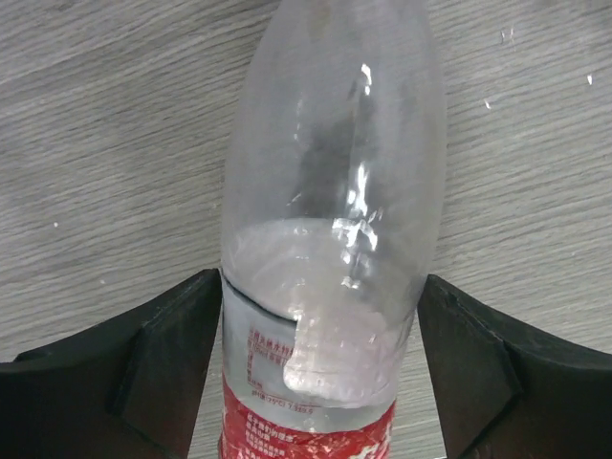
So how far away from us is the spot at pixel (100, 303) in this picture? A rough figure will do.

188 millimetres

So which is further, the spot at pixel (325, 295) or the spot at pixel (563, 264)?

the spot at pixel (563, 264)

depth from camera for the spot at pixel (577, 288)
A rough figure will do.

168 millimetres

How far back from the lens is the spot at pixel (120, 230)? A rough figure will do.

173 millimetres

Need depth of the spot at pixel (338, 345) from the camera. A rough figure will do.

116 millimetres

Could you check if the spot at pixel (587, 165) is closer to the camera than 300 millimetres? Answer yes or no.

yes

